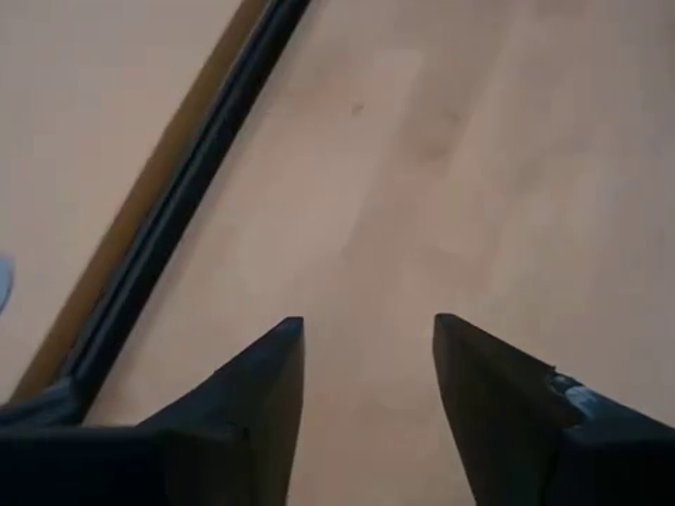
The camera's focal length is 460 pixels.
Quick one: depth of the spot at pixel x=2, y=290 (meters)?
0.379 m
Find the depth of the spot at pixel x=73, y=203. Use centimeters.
38.9 cm
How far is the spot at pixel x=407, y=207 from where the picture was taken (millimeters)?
283 mm
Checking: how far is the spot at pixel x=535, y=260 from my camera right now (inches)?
9.7 in
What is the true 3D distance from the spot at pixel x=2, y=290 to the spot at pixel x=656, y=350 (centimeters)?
46.5 cm
